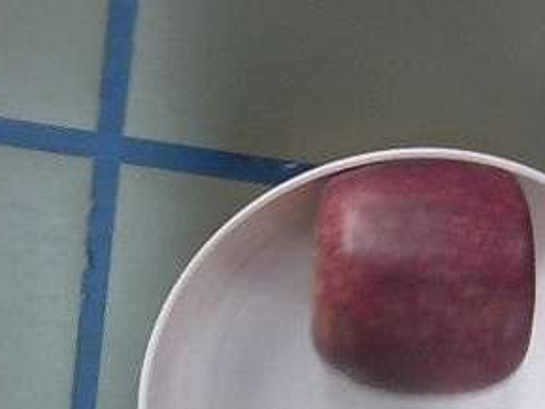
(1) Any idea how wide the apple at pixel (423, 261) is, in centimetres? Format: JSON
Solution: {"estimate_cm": 6.5}
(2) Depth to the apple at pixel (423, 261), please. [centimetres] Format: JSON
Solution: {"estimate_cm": 25.3}
